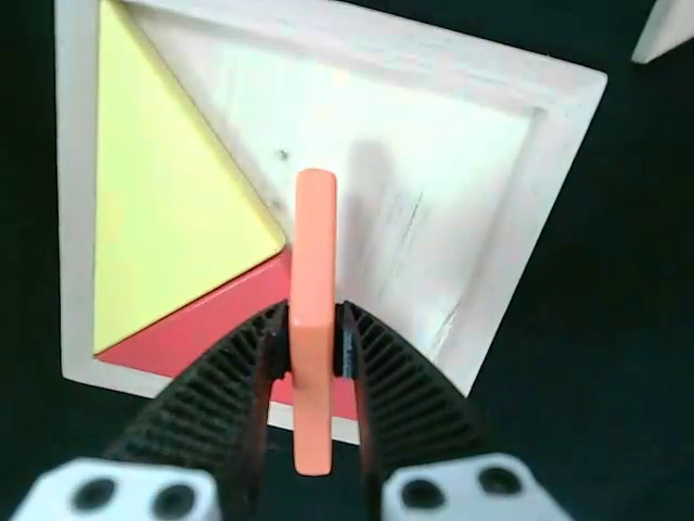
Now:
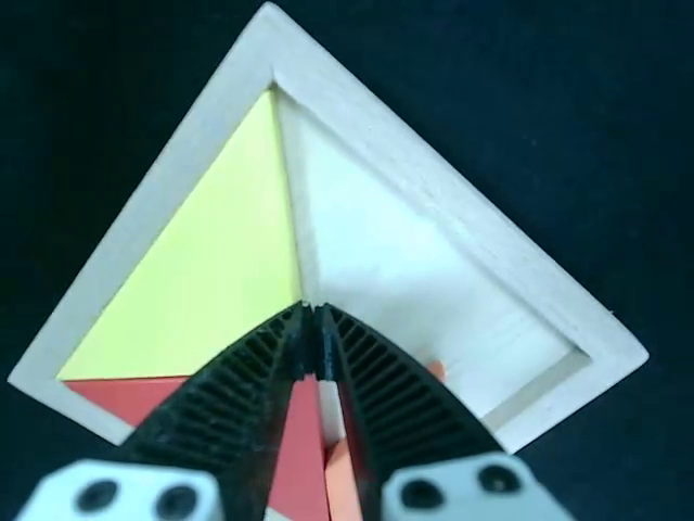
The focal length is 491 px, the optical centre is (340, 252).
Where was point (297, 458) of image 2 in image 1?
[334, 388]
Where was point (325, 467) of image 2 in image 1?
hidden
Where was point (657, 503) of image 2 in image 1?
out of view
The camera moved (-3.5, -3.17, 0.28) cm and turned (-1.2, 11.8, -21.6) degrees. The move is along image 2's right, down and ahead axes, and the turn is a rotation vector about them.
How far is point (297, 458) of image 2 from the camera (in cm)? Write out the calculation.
Match in image 1: (334, 388)
Lens distortion: small
Without the rotation = (334, 388) rotated by (1.2, -11.8, 21.6) degrees = (184, 350)
Shift in x = 184 - 297 = -113 px
Pixels from centre = 184 - 340 = -156 px
Depth = (focal length * move right - pixels from centre * move ahead) / shift = (491 * (-3.5) - (-156) * 0.28) / (-113) = (-1718.5 - (-43.68)) / (-113) = -1674.82 / (-113) = 14.8 cm
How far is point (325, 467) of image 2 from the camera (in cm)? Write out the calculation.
Match in image 1: hidden, so can't triangulate
Estimated depth ≈ 15.2 cm
